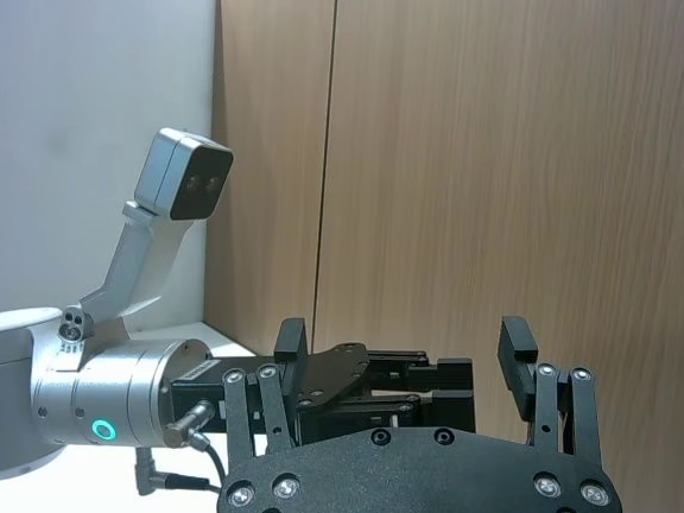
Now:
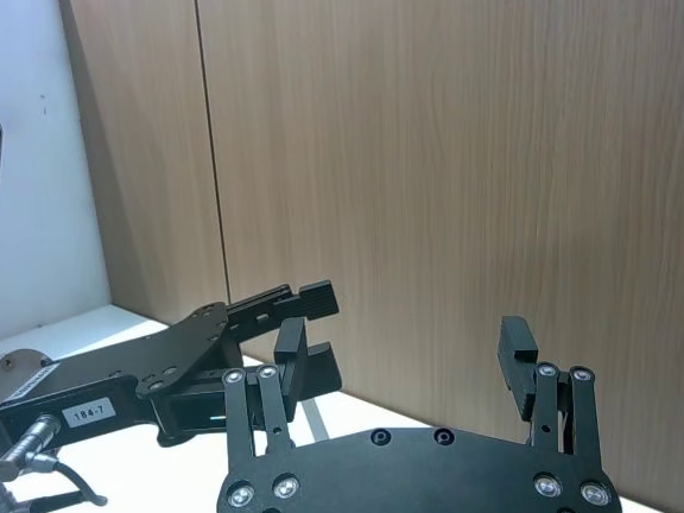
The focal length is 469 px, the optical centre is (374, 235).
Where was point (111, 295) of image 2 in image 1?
[203, 313]
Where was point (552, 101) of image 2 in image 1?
[672, 186]
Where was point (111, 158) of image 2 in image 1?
[229, 190]
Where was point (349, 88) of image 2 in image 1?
[464, 153]
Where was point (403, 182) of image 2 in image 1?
[505, 247]
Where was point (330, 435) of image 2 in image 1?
hidden
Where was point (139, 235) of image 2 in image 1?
[240, 263]
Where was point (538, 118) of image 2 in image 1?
[655, 201]
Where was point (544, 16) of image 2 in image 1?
[671, 104]
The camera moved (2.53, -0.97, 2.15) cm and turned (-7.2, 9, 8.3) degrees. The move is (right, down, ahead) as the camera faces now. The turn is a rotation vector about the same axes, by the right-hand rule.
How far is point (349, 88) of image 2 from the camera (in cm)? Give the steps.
In image 1: (464, 153)
Lens distortion: small
Corrected for the turn = (464, 153) rotated by (7.2, -9, -8.3) degrees = (374, 85)
Disparity in x = 374 − 349 = 25 px
Pixels from centre = 374 − 374 = 0 px
Depth = (focal length × move right − pixels from centre × move ahead) / disparity = (469 × 2.53 − 0 × 2.15) / 25 = (1186.57 − 0) / 25 = 1186.57 / 25 = 47.5 cm
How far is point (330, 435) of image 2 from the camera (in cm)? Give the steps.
In image 1: hidden, so can't triangulate
Depth by eye ≈ 50.8 cm
